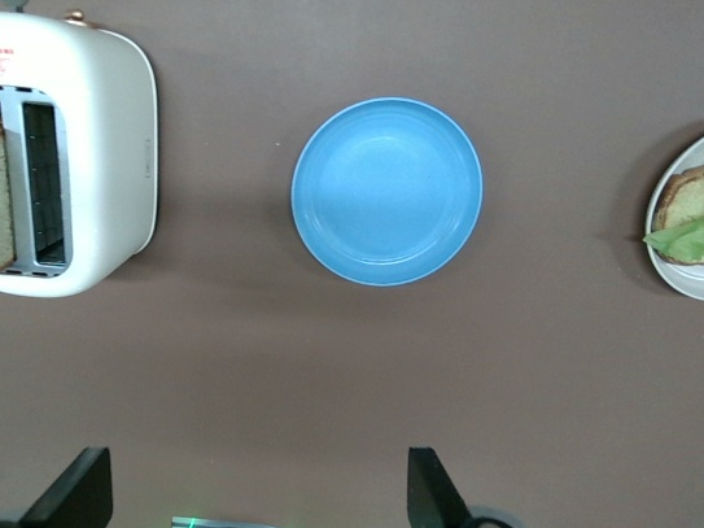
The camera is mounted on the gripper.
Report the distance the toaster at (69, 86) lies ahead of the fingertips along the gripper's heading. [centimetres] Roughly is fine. 22 cm
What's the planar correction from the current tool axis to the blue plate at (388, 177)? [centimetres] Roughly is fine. 11 cm to the right and 13 cm up
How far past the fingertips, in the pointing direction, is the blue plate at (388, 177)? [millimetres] 385 mm
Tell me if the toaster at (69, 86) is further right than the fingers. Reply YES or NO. NO
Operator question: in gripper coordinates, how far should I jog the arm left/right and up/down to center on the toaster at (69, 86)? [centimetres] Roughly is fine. 16 cm to the left and 18 cm up
